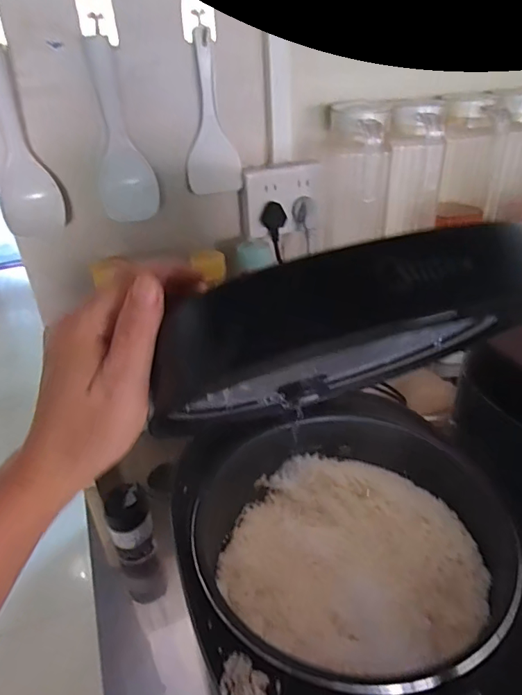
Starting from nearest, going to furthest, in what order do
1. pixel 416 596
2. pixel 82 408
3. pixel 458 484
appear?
1. pixel 82 408
2. pixel 416 596
3. pixel 458 484

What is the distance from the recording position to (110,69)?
51.8 cm

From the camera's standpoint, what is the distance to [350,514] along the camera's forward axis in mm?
445

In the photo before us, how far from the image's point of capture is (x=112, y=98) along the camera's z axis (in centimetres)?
53.1

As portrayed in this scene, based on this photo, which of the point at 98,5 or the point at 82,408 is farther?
the point at 98,5

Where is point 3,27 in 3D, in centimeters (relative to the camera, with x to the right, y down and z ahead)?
(-25.8, -32.0, 48.0)

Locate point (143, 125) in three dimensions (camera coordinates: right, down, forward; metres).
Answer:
(-0.138, -0.260, 0.562)

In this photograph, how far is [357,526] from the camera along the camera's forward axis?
442 mm

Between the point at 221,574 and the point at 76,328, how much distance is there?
0.272m

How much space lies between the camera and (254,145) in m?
0.626

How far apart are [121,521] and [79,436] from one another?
349 millimetres

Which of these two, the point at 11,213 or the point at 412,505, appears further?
the point at 11,213

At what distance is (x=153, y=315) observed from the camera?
0.755 feet

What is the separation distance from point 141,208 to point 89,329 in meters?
0.383

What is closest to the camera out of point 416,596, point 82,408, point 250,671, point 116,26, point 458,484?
point 82,408

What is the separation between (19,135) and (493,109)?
1.911 feet

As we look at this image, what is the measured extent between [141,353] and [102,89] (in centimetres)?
42.7

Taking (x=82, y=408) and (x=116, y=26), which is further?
(x=116, y=26)

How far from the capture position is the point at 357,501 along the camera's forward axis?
1.463 ft

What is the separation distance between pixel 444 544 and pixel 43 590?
1.173 meters

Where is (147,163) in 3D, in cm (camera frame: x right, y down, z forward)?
(-13.4, -21.8, 56.8)

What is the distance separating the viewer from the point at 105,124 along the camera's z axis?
54.9 cm

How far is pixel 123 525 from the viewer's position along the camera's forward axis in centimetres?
53.9
